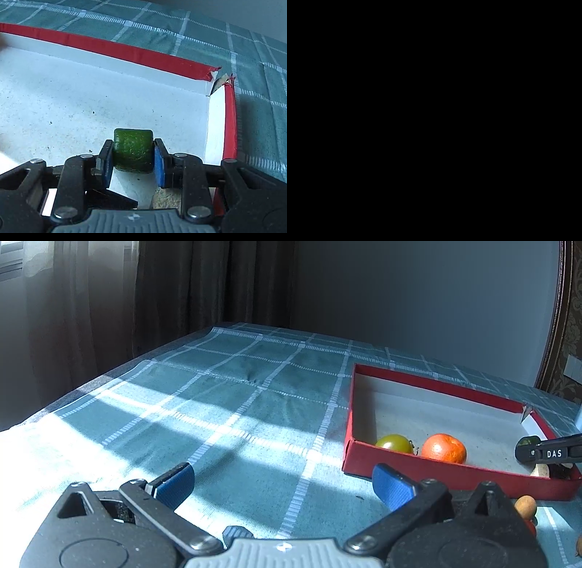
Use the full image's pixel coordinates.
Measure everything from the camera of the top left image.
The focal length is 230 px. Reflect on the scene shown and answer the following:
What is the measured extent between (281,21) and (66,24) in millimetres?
861

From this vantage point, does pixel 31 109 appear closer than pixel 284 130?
Yes

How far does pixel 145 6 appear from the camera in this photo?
443 mm

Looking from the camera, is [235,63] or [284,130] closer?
[284,130]

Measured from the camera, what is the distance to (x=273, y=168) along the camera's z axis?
186 mm

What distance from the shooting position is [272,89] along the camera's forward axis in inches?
11.01

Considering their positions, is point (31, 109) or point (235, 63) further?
point (235, 63)

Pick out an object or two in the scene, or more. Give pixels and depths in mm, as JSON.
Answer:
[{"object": "red box", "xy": [101, 45], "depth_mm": 237}, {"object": "green fruit", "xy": [133, 153], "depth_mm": 129}]

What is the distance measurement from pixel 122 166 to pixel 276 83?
0.905 feet

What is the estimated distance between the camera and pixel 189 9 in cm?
94.8

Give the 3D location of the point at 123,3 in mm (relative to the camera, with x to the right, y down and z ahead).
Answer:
(-41, -240, 441)

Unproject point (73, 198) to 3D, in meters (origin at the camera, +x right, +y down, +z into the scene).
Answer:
(-0.022, 0.026, 0.066)

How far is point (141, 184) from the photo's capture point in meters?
0.162

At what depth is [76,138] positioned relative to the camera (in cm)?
18.2

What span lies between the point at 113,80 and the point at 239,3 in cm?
85.1

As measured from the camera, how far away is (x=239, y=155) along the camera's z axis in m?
0.192

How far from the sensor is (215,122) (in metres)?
0.204

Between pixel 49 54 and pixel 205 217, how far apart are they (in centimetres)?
25.7
